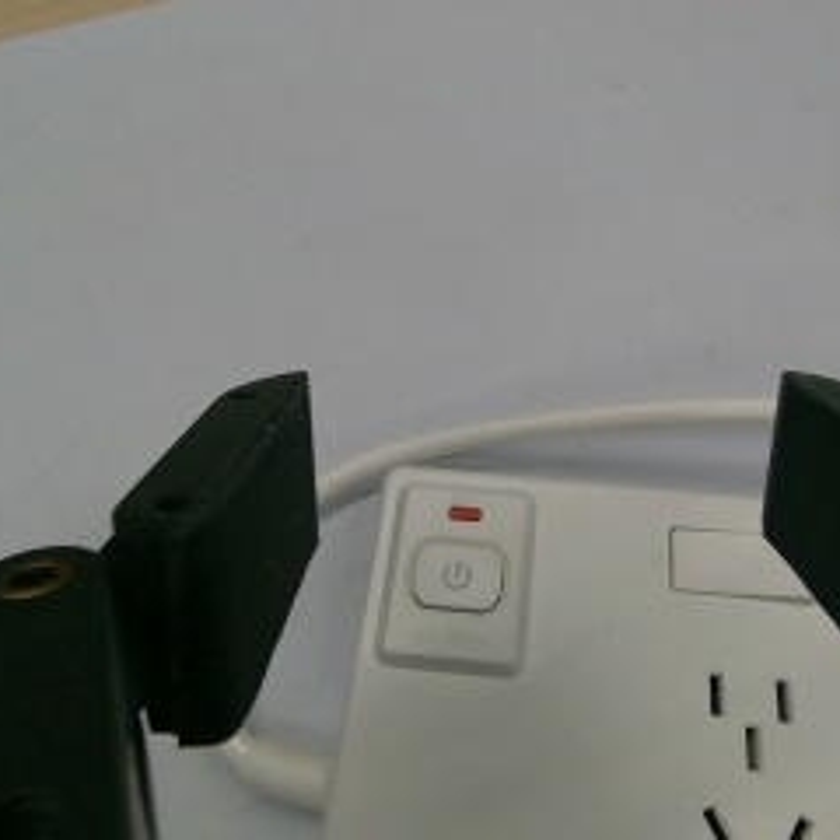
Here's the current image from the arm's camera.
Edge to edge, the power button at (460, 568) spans 2 cm.
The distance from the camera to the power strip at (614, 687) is 15 cm.
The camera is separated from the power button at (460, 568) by 16 cm.
